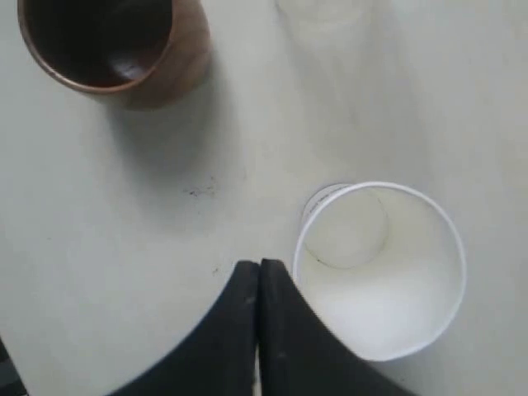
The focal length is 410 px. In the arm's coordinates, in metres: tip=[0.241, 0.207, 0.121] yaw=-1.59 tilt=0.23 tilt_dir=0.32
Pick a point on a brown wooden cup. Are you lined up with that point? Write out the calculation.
Brown wooden cup: at (116, 45)
Where the gripper would land: (275, 201)
Error right in the image ≈ -0.090 m
Error up in the image ≈ 0.089 m
Image right, in the arm's axes = (cos(yaw), sin(yaw)) = (cos(-1.59), sin(-1.59)) = (-0.019, -1.000)
Image up, in the arm's axes = (-sin(yaw), cos(yaw)) = (1.000, -0.019)
Move = error right × image right + error up × image up = -0.090 × (-0.019, -1.000) + 0.089 × (1.000, -0.019) = (0.091, 0.088) m
Goal = tip + move = (0.241, 0.207) + (0.091, 0.088) = (0.332, 0.295) m
Length of the move = √(0.091² + 0.088²) = 0.127 m
Lined up (within 0.02 m)? 0.127 ≥ 0.02, so no
